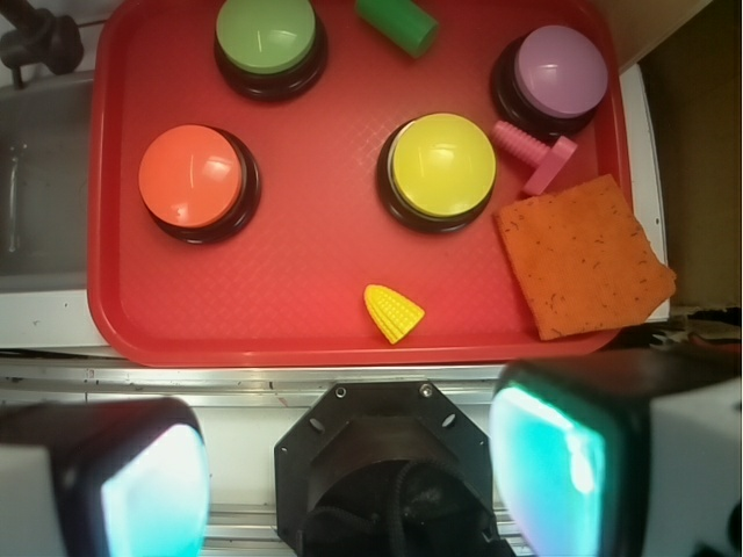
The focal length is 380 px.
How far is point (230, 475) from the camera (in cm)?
27.4
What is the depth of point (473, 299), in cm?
28.5
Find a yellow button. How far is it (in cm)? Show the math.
Pixel: (442, 157)
Edge pixels: (391, 165), (495, 165)
Size in pixels = 495 - 391 = 104 px
Real size ≈ 7.0 cm
Depth = focal length · real size / size in pixels = 380 · 7.0 / 104 = 25.6 cm
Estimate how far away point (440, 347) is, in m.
0.27
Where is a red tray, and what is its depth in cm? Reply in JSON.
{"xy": [269, 296], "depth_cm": 28.2}
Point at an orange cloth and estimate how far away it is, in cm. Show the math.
Pixel: (589, 272)
Edge pixels: (564, 192), (614, 328)
Size in pixels = √((614 - 564)² + (328 - 192)²) = 145 px
Real size ≈ 10.3 cm
Depth = focal length · real size / size in pixels = 380 · 10.3 / 145 = 27.0 cm
